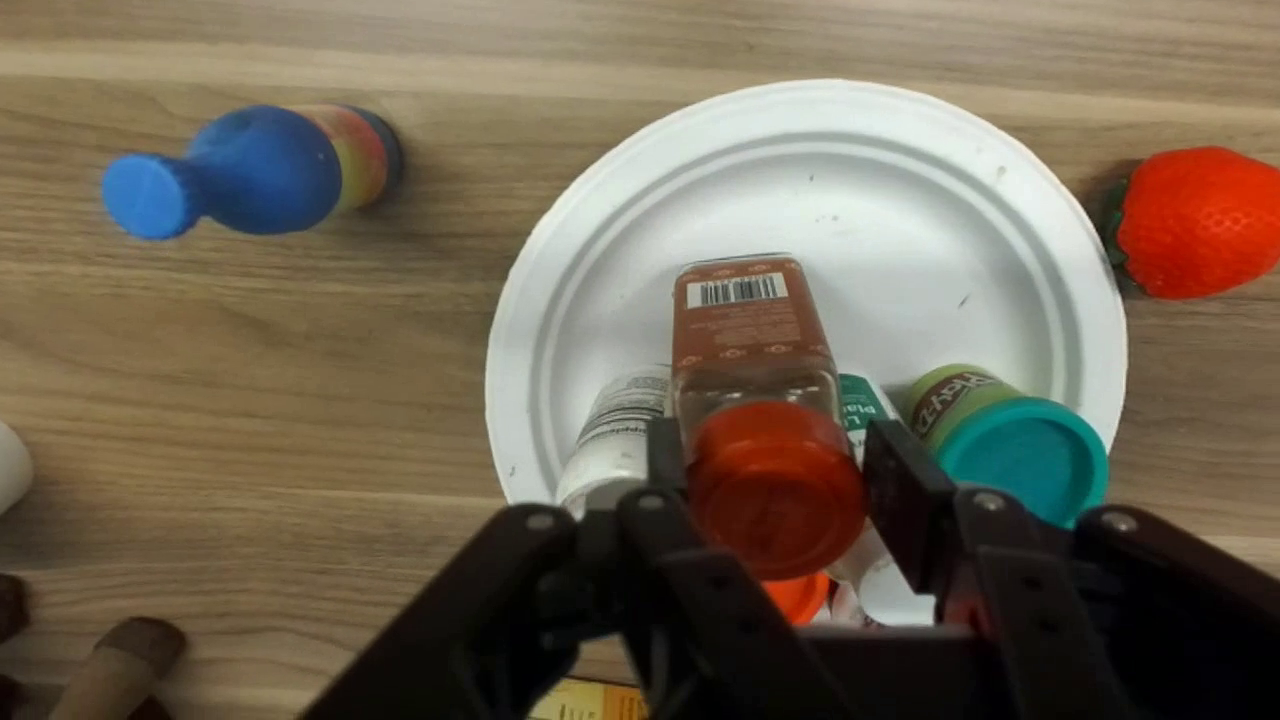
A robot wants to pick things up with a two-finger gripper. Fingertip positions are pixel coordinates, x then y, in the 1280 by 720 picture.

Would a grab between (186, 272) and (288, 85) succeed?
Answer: Yes

